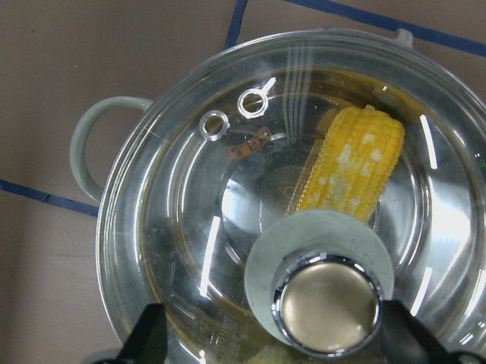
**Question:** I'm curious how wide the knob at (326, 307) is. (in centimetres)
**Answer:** 6.0 cm, roughly.

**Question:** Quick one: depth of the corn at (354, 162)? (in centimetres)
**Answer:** About 22.8 cm from the camera.

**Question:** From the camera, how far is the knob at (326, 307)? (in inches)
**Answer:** That's 5.5 in.

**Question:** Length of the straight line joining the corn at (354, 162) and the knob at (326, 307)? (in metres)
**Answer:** Looks like 0.115 m.

